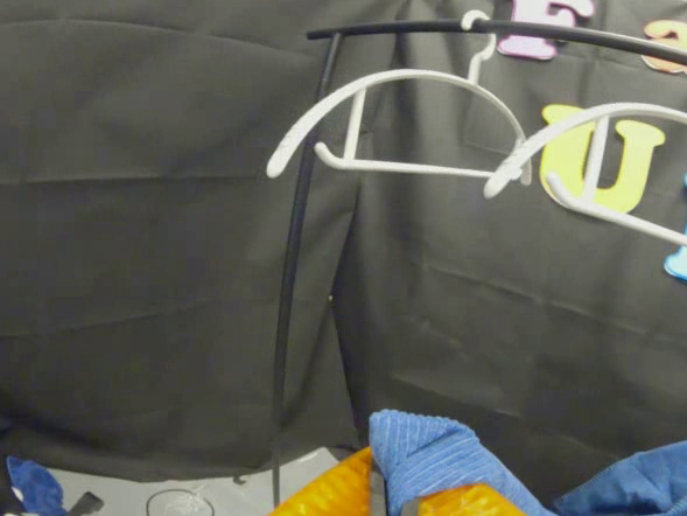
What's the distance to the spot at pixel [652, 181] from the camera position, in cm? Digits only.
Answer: 63.5
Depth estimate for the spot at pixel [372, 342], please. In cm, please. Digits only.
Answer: 100.3
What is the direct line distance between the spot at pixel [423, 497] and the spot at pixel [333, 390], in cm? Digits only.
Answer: 107.3
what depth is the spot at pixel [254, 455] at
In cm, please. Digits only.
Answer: 98.1
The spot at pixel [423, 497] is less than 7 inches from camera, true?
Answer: Yes
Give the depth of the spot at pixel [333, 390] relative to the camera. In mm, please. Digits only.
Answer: 1089
